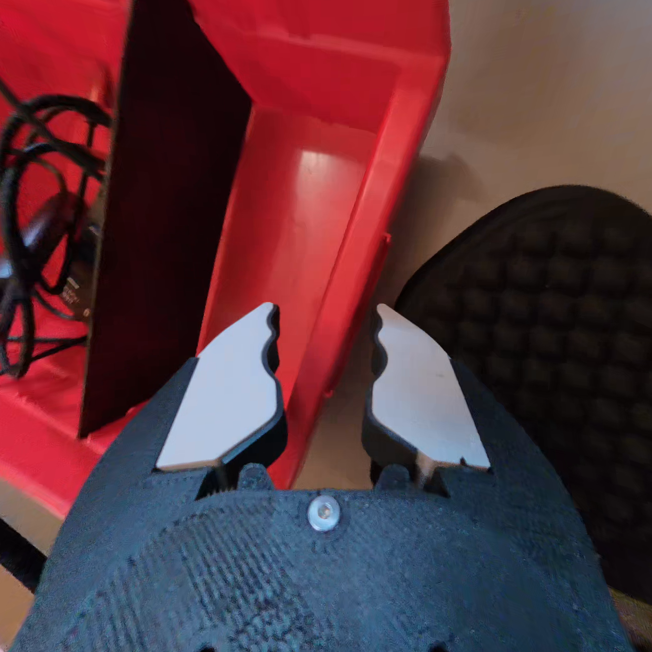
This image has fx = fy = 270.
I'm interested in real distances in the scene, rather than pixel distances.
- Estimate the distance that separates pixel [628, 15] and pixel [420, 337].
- 16.9 cm.
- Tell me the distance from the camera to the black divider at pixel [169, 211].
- 13.3 cm.
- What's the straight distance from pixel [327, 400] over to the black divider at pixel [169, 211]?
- 14.2 cm.
